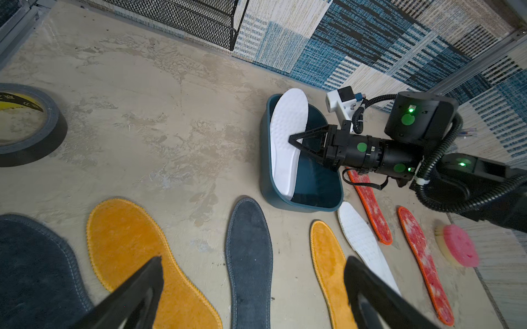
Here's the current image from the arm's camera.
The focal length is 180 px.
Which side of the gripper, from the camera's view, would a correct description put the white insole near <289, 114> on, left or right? Right
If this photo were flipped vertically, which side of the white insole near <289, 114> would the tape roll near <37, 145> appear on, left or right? Left
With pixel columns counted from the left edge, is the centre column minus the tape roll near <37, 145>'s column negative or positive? Positive
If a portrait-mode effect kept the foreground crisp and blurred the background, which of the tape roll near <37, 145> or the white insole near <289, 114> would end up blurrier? The white insole
